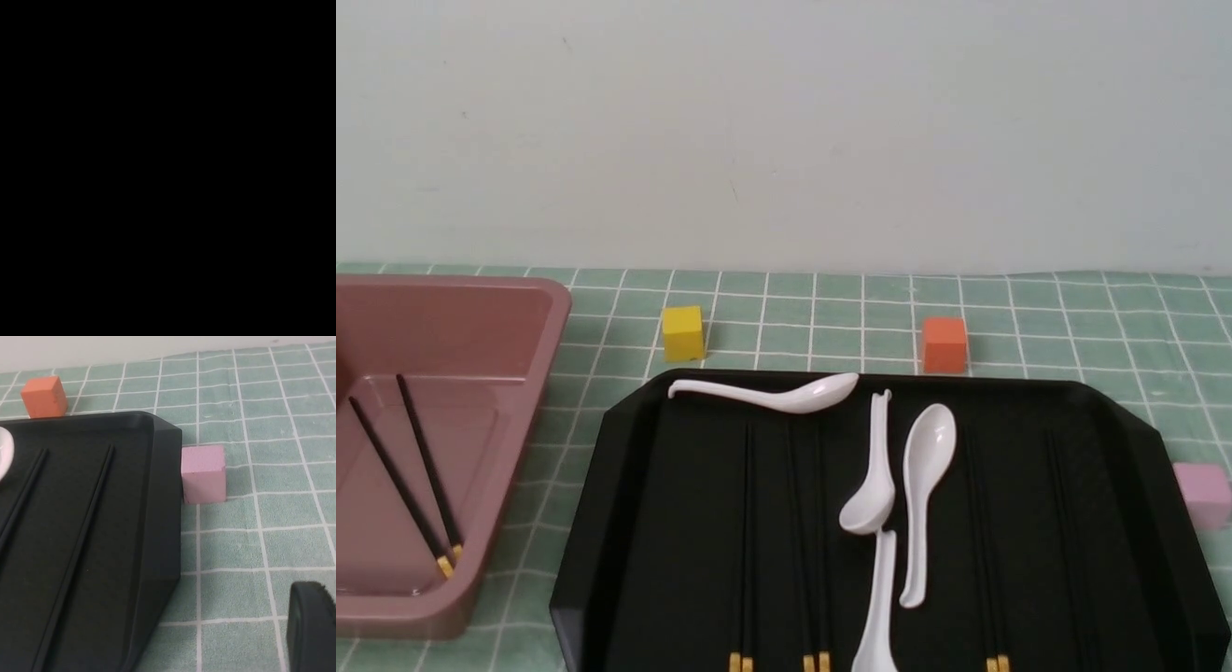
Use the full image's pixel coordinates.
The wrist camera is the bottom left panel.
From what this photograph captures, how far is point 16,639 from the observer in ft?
0.929

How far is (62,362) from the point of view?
2.046 feet

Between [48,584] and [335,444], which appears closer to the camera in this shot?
[48,584]

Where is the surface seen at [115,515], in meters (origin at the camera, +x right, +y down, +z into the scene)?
(-0.045, 0.010, 0.362)

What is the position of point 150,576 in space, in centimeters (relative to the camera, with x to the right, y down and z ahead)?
(-1.1, 4.8, 27.6)

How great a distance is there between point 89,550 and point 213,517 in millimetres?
104

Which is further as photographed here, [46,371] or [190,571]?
[46,371]

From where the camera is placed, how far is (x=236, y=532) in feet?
1.092

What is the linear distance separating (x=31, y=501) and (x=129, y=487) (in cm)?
9.0

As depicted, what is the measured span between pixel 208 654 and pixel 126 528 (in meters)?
0.129

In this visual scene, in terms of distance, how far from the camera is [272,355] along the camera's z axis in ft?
1.865

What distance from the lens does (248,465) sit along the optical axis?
0.397 m

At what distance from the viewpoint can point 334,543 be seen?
0.308m

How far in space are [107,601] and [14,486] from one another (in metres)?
0.176

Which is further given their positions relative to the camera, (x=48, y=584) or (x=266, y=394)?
(x=266, y=394)

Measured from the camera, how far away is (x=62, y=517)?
0.368m

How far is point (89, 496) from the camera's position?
38.5cm
